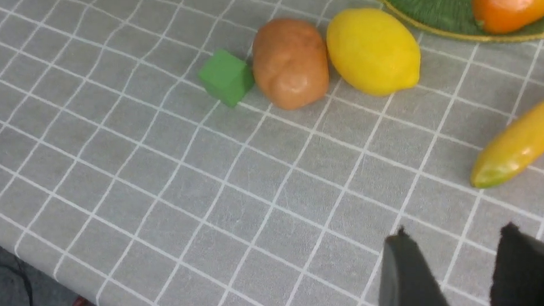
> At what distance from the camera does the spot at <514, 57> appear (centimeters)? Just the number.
46.3
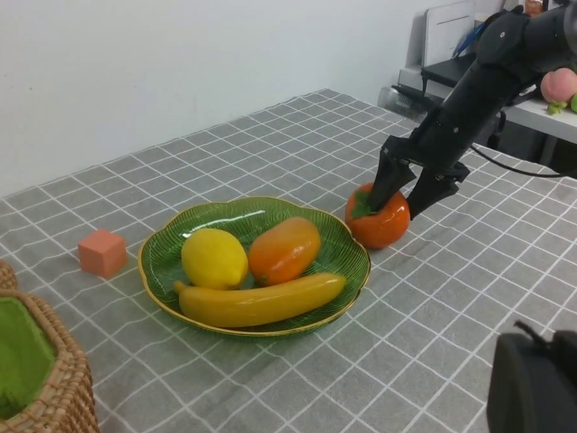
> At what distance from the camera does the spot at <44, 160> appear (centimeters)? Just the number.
82.7
